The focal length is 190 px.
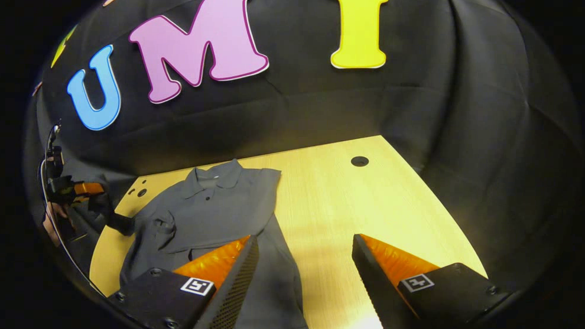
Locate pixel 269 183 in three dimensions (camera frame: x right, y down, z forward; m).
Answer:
(-0.066, 0.063, 0.531)

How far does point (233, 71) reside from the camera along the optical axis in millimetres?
419

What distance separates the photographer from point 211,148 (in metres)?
0.63

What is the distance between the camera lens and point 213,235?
40.9 centimetres

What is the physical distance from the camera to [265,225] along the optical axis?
42.2 cm

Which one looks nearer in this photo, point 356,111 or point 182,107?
point 182,107

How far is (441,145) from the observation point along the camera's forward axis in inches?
23.31

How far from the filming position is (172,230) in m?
0.42

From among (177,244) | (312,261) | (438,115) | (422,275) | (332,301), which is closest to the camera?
(422,275)

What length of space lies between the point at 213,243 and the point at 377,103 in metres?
0.66

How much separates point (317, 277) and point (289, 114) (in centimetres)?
49.5

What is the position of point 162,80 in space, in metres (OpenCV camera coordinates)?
(-0.366, -0.260, 0.387)

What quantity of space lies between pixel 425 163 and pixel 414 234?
52.4 centimetres

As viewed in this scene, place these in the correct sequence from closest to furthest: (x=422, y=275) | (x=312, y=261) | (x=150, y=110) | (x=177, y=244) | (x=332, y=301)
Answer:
1. (x=422, y=275)
2. (x=332, y=301)
3. (x=312, y=261)
4. (x=177, y=244)
5. (x=150, y=110)

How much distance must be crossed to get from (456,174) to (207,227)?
2.884 ft

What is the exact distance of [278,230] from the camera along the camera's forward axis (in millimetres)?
403

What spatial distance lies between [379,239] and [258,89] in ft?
1.69

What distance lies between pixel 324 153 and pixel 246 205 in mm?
335

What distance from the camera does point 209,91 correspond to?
45.5 cm

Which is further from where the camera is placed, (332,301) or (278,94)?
(278,94)

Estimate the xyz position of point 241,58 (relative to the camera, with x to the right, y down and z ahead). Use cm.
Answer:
(-13.1, -29.9, 39.5)

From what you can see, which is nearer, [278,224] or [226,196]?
[278,224]

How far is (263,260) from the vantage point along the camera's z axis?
34.6cm
